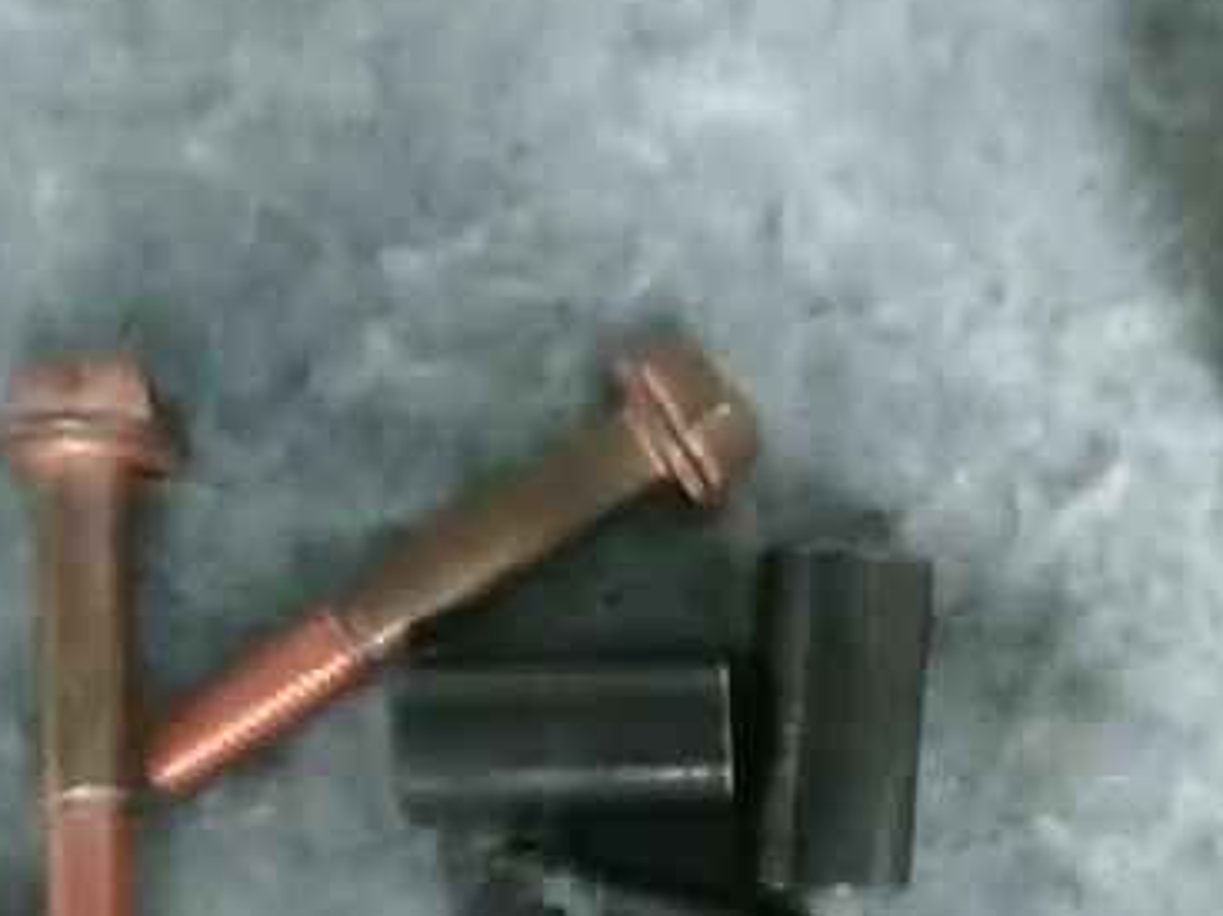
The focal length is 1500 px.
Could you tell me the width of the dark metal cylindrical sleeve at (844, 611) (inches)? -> I'd estimate 0.6 in.
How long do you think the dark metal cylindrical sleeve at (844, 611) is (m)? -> It's 0.032 m long.
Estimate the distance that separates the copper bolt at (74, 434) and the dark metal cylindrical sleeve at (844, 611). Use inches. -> I get 3.1 in.
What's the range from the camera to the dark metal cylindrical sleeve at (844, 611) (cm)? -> Its depth is about 14.5 cm.
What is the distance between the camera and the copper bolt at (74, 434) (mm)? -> Maybe 153 mm.
